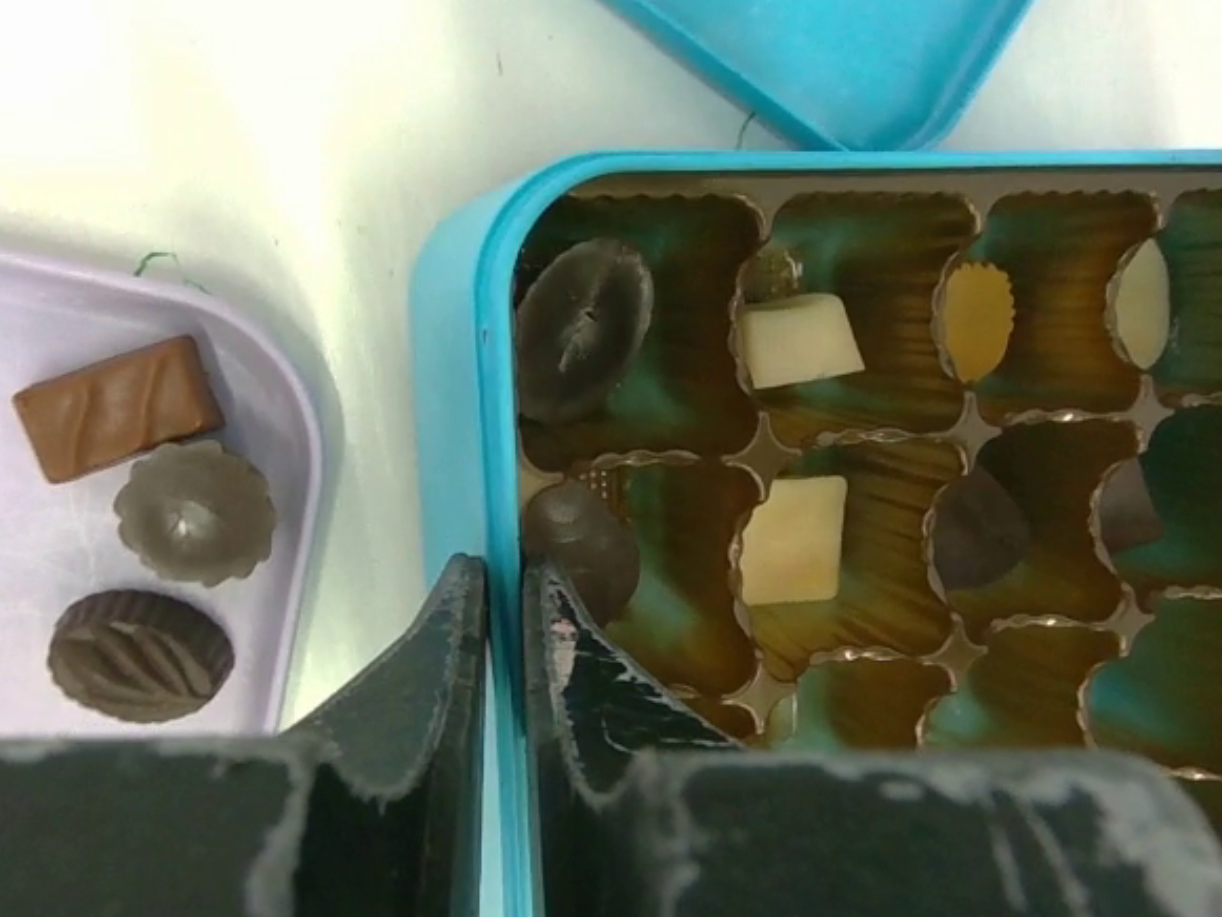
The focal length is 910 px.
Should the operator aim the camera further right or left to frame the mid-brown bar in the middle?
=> left
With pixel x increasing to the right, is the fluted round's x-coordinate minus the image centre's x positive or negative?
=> negative
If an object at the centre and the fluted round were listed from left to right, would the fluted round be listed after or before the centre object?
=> before
